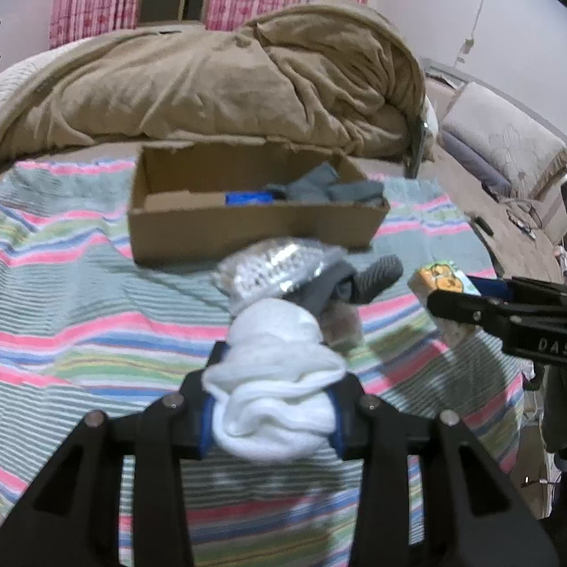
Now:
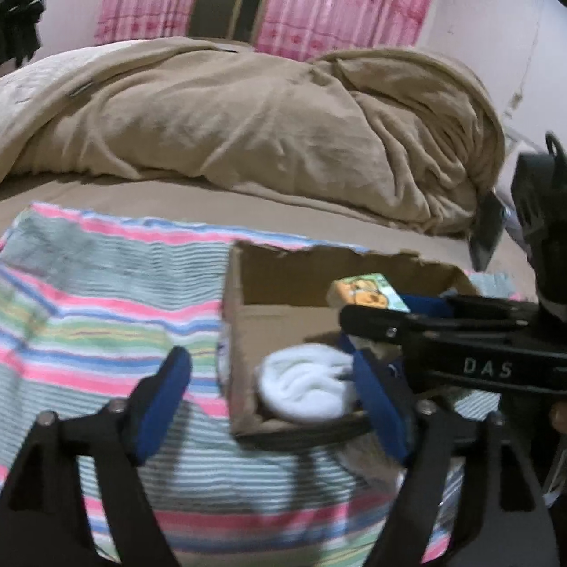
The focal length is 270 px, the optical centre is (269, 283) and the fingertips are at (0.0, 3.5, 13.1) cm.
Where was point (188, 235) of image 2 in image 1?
[126, 163]
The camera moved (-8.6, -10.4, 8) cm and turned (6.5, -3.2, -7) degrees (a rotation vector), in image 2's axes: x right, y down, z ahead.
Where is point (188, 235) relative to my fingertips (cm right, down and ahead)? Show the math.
Match in image 1: (126, 163)
Lens distortion: too large to triangulate
Estimated depth ≈ 26.2 cm
Right of the camera ≈ -8.1 cm
Down from the camera ≈ -4.9 cm
Offset = (right, down, depth) - fingertips = (-8.1, -4.9, 26.2) - (0.0, 3.5, 13.1) = (-8.1, -8.4, 13.1) cm
Between the fingers? no
